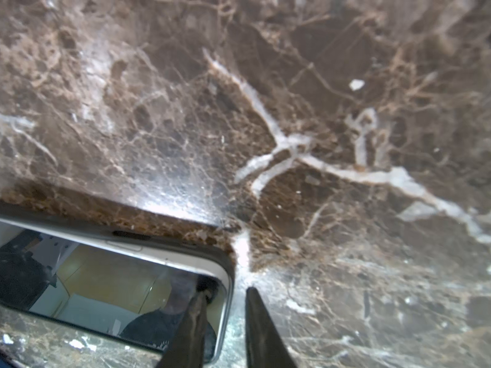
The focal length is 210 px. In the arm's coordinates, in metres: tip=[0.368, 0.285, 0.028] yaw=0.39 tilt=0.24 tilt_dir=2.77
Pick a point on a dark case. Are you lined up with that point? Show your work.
Dark case: pixel (36, 220)
Going straight down, the gripper lands at: (224, 298)
Gap right in the image ≈ -0.091 m
Gap up in the image ≈ 0.031 m
Image right, in the arm's axes = (cos(yaw), sin(yaw)) = (cos(0.39), sin(0.39)) = (0.925, 0.380)
Image up, in the arm's axes = (-sin(yaw), cos(yaw)) = (-0.380, 0.925)
Move = gap right · image right + gap up · image up = -0.091 · (0.925, 0.380) + 0.031 · (-0.380, 0.925) = (-0.096, -0.006) m
Goal = tip + move = (0.368, 0.285) + (-0.096, -0.006) = (0.272, 0.279) m
Distance to move = √((-0.096)² + (-0.006)²) = 0.096 m
Lined up (within 0.02 m)? 0.096 ≥ 0.02, so no
